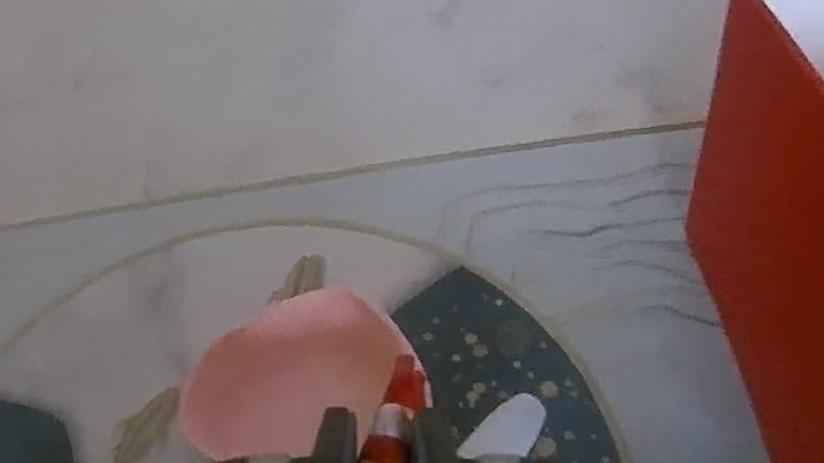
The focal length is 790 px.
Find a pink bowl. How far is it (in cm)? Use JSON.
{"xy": [263, 386], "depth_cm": 21.7}
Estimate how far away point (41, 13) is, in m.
0.43
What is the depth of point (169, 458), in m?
0.24
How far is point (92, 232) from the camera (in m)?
0.31
